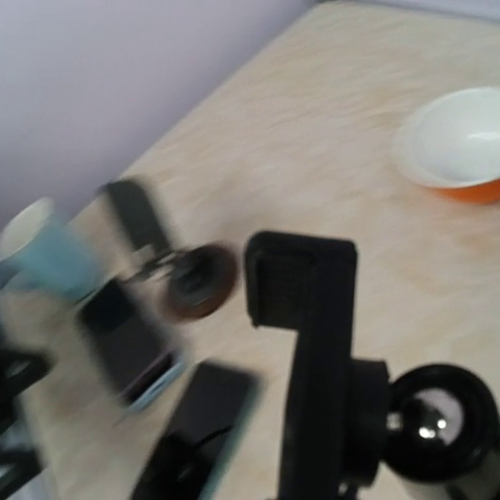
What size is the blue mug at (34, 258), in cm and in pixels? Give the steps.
True size ≈ 11.3 cm
Endpoints: (7, 225), (66, 298)
Size in the image = √((66 - 7)² + (298 - 225)²) = 94 px
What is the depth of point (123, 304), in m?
0.547
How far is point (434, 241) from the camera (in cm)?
42.7
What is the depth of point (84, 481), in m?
0.452
